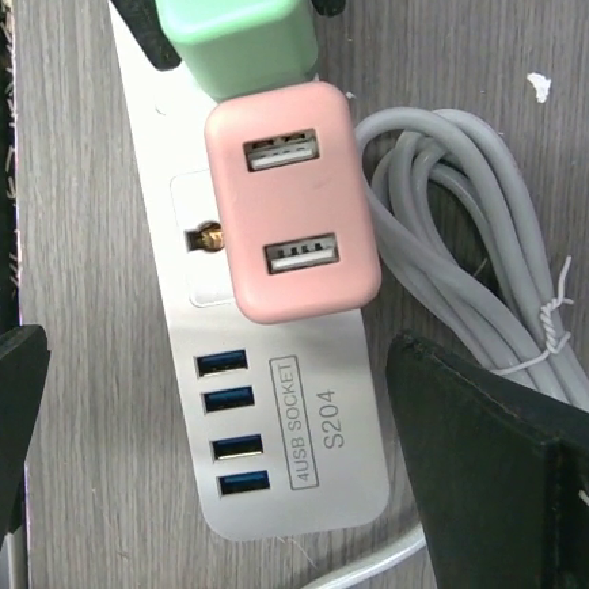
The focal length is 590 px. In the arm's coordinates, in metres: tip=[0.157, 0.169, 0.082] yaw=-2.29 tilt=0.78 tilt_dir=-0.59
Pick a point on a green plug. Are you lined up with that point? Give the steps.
Green plug: pixel (232, 2)
Spot straight below the gripper: (211, 341)
Offset right in the image: about 0.009 m
Offset up in the image: about 0.068 m
Image right, in the arm's axes = (cos(yaw), sin(yaw)) = (cos(-2.29), sin(-2.29)) = (-0.659, -0.752)
Image up, in the arm's axes = (-sin(yaw), cos(yaw)) = (0.752, -0.659)
Move = offset right * image right + offset up * image up = 0.009 * (-0.659, -0.752) + 0.068 * (0.752, -0.659) = (0.045, -0.052) m
Target = tip + move = (0.157, 0.169) + (0.045, -0.052) = (0.202, 0.117) m
Distance to move = sqrt(0.045^2 + (-0.052)^2) = 0.069 m
Lined up (within 0.02 m)? 0.069 >= 0.02, so no
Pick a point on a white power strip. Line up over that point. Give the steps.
White power strip: pixel (288, 459)
Spot straight below the gripper: (211, 341)
Offset right in the image: about 0.020 m
Offset up in the image: about -0.029 m
Image right, in the arm's axes = (cos(yaw), sin(yaw)) = (cos(-2.29), sin(-2.29)) = (-0.659, -0.752)
Image up, in the arm's axes = (-sin(yaw), cos(yaw)) = (0.752, -0.659)
Move = offset right * image right + offset up * image up = 0.020 * (-0.659, -0.752) + (-0.029) * (0.752, -0.659) = (-0.035, 0.004) m
Target = tip + move = (0.157, 0.169) + (-0.035, 0.004) = (0.122, 0.173) m
Distance to move = sqrt((-0.035)^2 + 0.004^2) = 0.035 m
Lined up before the move (within 0.02 m)? 0.035 >= 0.02, so no
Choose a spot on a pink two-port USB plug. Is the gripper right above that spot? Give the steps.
Pink two-port USB plug: pixel (288, 181)
Spot straight below the gripper: (211, 341)
Offset right in the image: about 0.018 m
Offset up in the image: about 0.038 m
Image right, in the arm's axes = (cos(yaw), sin(yaw)) = (cos(-2.29), sin(-2.29)) = (-0.659, -0.752)
Image up, in the arm's axes = (-sin(yaw), cos(yaw)) = (0.752, -0.659)
Move = offset right * image right + offset up * image up = 0.018 * (-0.659, -0.752) + 0.038 * (0.752, -0.659) = (0.017, -0.039) m
Target = tip + move = (0.157, 0.169) + (0.017, -0.039) = (0.174, 0.130) m
Distance to move = sqrt(0.017^2 + (-0.039)^2) = 0.043 m
Lined up (within 0.02 m)? 0.043 >= 0.02, so no
